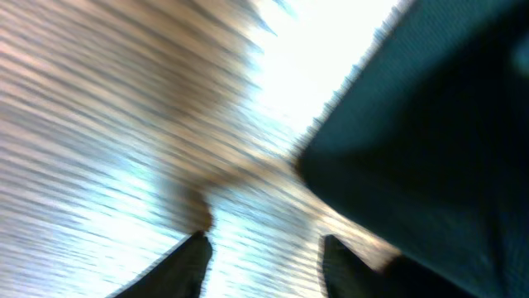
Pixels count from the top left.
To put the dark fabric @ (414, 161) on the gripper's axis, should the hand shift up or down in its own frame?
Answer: Up.
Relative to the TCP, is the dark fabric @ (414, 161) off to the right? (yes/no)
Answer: Yes.
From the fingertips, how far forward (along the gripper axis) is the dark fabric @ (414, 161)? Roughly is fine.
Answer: 2 centimeters.
